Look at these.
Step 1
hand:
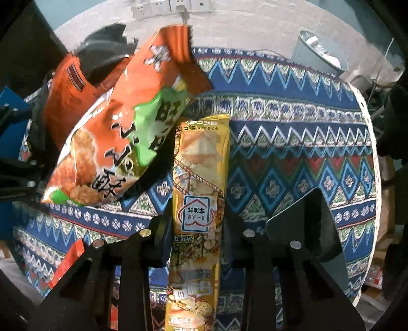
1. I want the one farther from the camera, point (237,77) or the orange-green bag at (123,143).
Point (237,77).
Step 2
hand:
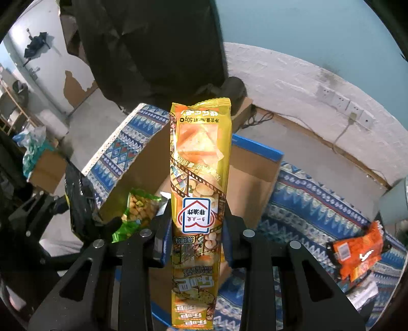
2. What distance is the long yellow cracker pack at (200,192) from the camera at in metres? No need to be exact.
Approximately 0.09 m.
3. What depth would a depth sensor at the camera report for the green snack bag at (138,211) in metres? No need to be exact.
Approximately 0.25 m.
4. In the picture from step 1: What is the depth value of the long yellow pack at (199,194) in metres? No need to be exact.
Approximately 0.09 m.
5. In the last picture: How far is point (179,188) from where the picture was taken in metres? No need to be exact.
Approximately 0.09 m.
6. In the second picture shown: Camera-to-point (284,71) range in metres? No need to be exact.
Approximately 0.54 m.
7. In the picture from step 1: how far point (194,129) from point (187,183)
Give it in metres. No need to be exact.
Approximately 0.03 m.
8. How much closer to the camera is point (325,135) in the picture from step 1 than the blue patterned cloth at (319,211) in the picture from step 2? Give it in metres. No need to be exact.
0.10 m.
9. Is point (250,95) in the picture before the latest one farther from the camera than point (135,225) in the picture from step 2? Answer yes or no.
No.
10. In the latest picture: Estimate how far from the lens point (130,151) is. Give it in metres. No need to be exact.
Approximately 0.43 m.
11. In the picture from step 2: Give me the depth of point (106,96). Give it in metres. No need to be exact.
Approximately 0.60 m.
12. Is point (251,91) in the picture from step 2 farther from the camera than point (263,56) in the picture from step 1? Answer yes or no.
Yes.
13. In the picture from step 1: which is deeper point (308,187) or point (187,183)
Point (308,187).
